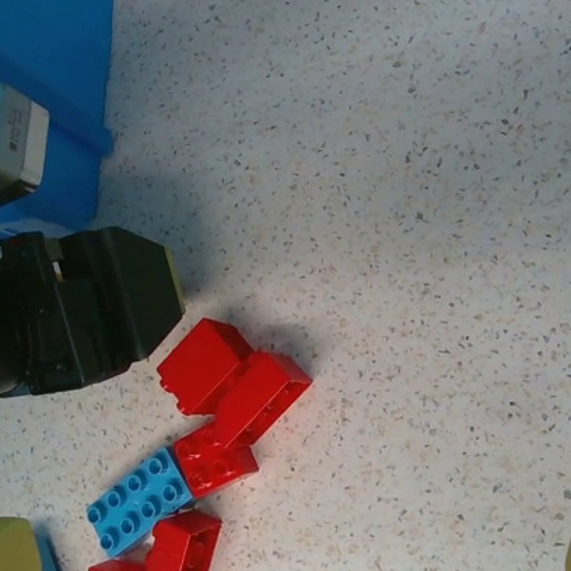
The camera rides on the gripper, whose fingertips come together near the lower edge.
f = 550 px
In this image, the depth of the blue lego at (153, 493) is roughly 28.8cm.
Relative to the gripper, the blue lego at (153, 493) is on the left.
